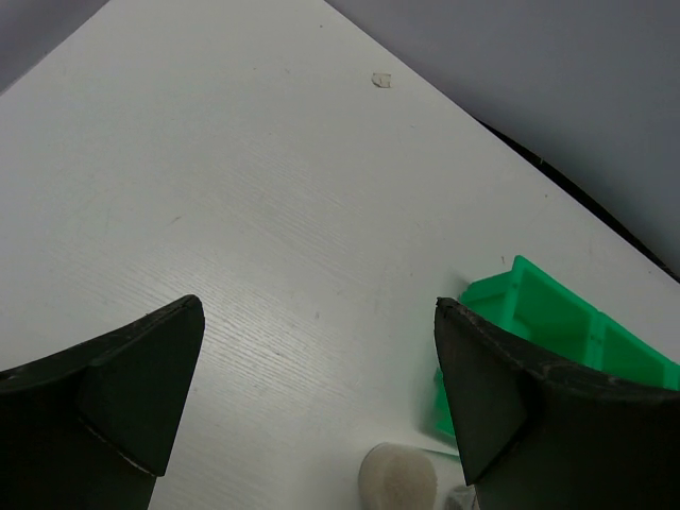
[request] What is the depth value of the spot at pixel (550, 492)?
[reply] ~7.4 cm.
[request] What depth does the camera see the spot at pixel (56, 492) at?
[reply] ~7.4 cm.
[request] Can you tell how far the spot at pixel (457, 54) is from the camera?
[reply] ~52.9 cm.
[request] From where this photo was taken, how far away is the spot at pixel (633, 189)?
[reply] ~59.8 cm.
